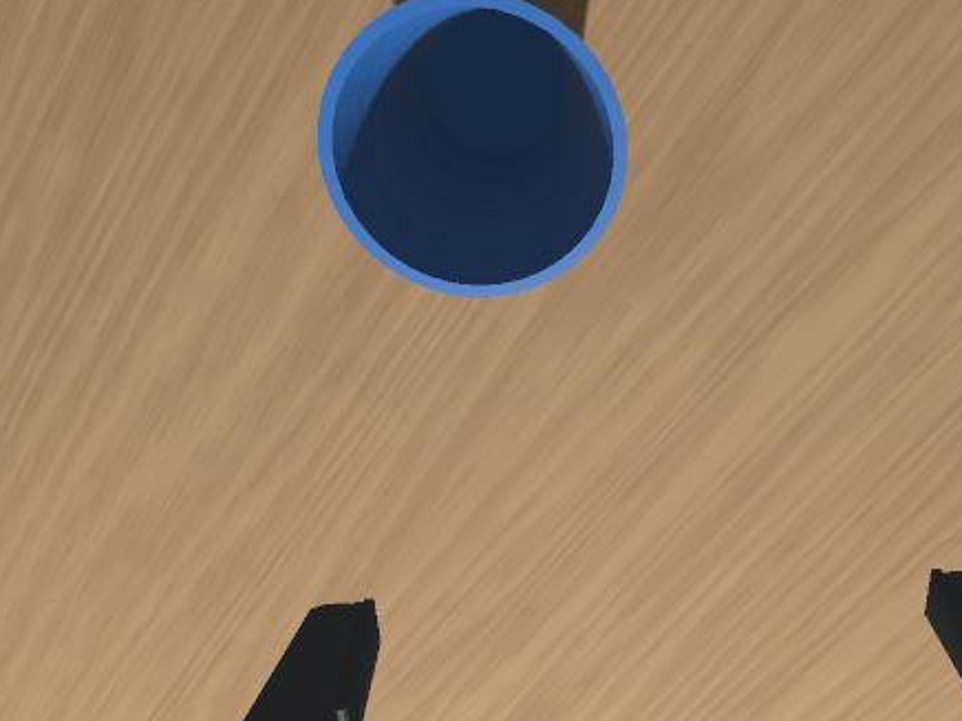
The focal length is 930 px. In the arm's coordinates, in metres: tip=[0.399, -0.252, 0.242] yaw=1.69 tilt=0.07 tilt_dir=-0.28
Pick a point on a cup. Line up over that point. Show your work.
Cup: pixel (473, 144)
Spot straight below the gripper: (604, 170)
Offset right in the image ≈ -0.038 m
Offset up in the image ≈ 0.011 m
Image right, in the arm's axes = (cos(yaw), sin(yaw)) = (cos(1.69), sin(1.69)) = (-0.119, 0.993)
Image up, in the arm's axes = (-sin(yaw), cos(yaw)) = (-0.993, -0.119)
Move = offset right × image right + offset up × image up = -0.038 × (-0.119, 0.993) + 0.011 × (-0.993, -0.119) = (-0.006, -0.039) m
Target = tip + move = (0.399, -0.252) + (-0.006, -0.039) = (0.393, -0.291) m
Distance to move = √((-0.006)² + (-0.039)²) = 0.039 m
Lined up already (within 0.02 m)? 0.039 ≥ 0.02, so no
